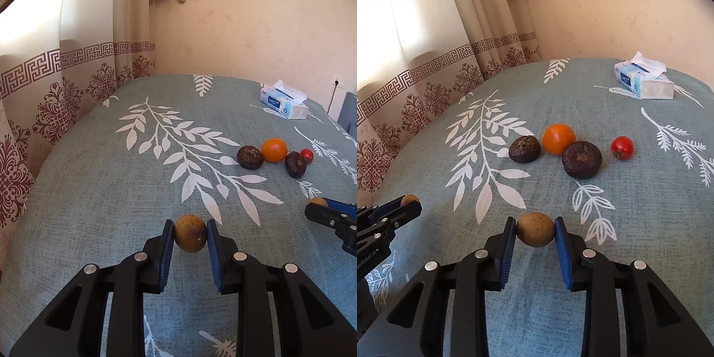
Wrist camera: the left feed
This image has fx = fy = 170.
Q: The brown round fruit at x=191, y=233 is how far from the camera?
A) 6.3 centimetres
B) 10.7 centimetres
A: B)
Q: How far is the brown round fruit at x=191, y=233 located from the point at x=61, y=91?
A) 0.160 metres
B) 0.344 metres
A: B)
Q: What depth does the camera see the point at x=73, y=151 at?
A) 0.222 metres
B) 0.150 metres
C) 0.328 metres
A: A)
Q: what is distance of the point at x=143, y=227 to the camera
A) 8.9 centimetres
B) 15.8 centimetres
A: B)
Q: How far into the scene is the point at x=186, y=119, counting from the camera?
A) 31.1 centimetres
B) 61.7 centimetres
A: A)
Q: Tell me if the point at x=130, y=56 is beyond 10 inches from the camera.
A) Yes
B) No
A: A)
